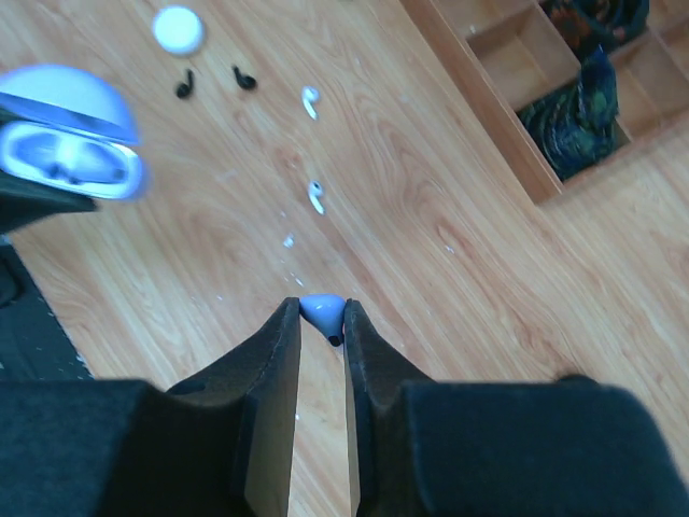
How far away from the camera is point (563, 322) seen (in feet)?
1.343

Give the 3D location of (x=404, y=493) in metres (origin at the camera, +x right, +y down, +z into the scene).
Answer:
(0.005, 0.019, 0.034)

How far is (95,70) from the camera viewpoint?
1.441 feet

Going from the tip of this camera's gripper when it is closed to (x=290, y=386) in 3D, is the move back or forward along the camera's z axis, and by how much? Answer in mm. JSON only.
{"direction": "back", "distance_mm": 44}

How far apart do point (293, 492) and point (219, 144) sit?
0.345 m

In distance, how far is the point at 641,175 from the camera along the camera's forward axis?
1.420 ft

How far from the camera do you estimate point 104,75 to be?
0.438 m

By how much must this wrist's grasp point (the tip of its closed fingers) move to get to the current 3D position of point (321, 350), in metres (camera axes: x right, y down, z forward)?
(-0.013, 0.071, 0.252)

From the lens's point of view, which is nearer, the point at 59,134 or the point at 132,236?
the point at 59,134

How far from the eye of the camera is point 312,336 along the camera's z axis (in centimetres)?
40.3

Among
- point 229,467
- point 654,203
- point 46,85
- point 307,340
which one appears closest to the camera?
point 229,467

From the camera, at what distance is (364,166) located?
429 millimetres

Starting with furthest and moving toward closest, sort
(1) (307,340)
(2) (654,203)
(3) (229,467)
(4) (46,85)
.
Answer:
(2) (654,203), (1) (307,340), (4) (46,85), (3) (229,467)

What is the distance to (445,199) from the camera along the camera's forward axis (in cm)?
42.5

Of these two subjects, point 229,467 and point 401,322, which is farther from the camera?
point 401,322

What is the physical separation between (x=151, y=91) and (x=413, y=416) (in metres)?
0.490

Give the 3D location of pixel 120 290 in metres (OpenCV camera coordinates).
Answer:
(-0.216, 0.034, 0.406)

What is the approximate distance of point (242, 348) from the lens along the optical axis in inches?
3.93

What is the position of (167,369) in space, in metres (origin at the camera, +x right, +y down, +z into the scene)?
(-0.165, 0.108, 0.396)

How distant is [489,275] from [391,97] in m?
0.210

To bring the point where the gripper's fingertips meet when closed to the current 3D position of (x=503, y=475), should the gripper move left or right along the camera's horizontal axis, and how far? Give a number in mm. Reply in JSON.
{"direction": "right", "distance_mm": 18}

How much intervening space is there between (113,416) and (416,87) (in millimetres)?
462

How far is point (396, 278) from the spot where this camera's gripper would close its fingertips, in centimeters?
27.0

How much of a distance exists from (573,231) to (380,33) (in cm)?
29.0

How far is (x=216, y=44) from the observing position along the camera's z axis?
44.6 centimetres

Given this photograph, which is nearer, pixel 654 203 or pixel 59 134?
pixel 59 134

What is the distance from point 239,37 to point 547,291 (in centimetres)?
41.6
